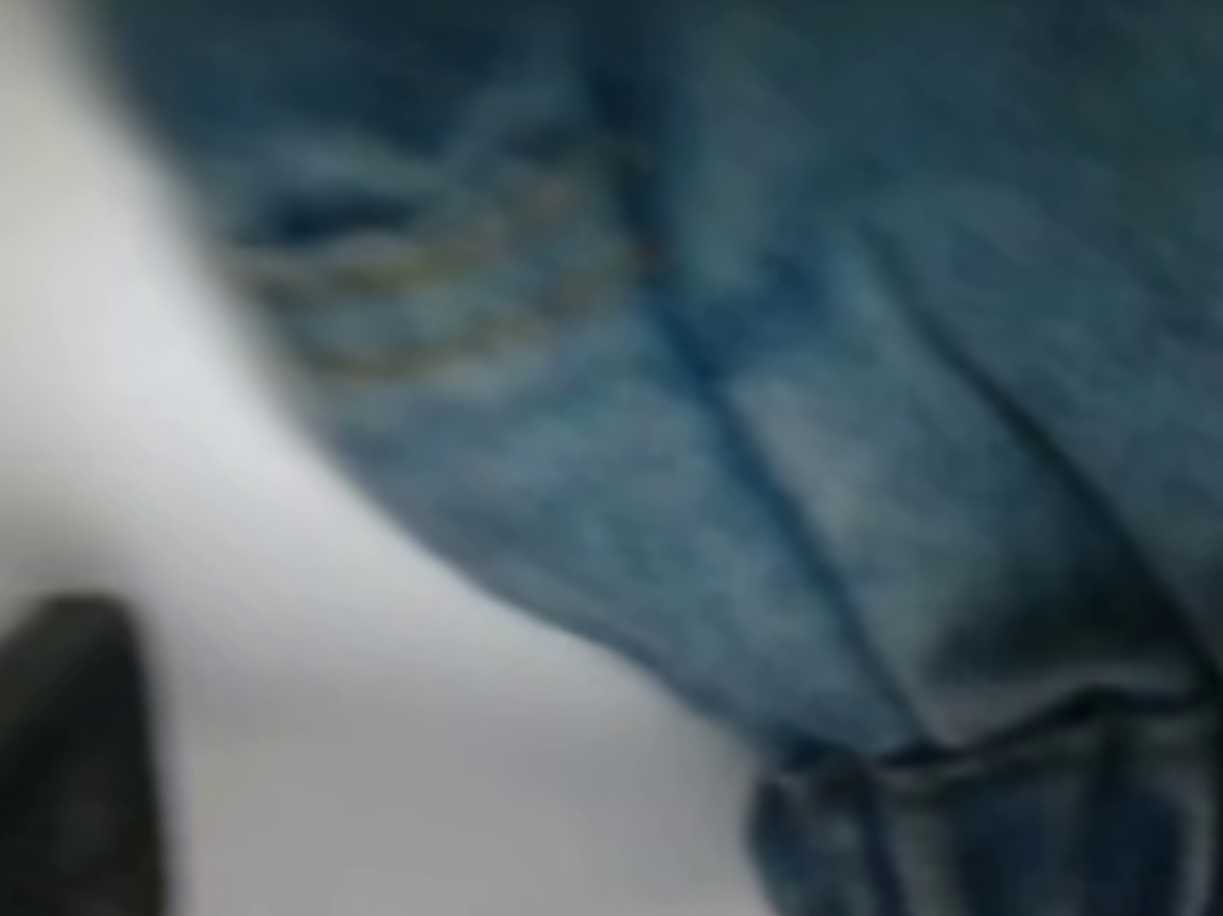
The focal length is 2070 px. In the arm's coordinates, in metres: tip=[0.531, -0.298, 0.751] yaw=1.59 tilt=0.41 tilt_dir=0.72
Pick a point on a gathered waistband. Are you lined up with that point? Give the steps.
Gathered waistband: pixel (1122, 876)
Going straight down, the gripper lands at: (831, 711)
Error right in the image ≈ 0.018 m
Error up in the image ≈ -0.016 m
Image right, in the arm's axes = (cos(yaw), sin(yaw)) = (cos(1.59), sin(1.59)) = (-0.019, 1.000)
Image up, in the arm's axes = (-sin(yaw), cos(yaw)) = (-1.000, -0.019)
Move = error right · image right + error up · image up = 0.018 · (-0.019, 1.000) + (-0.016) · (-1.000, -0.019) = (0.016, 0.018) m
Target = tip + move = (0.531, -0.298) + (0.016, 0.018) = (0.547, -0.280) m
Length of the move = √(0.016² + 0.018²) = 0.024 m
Lined up (within 0.02 m)? 0.024 ≥ 0.02, so no
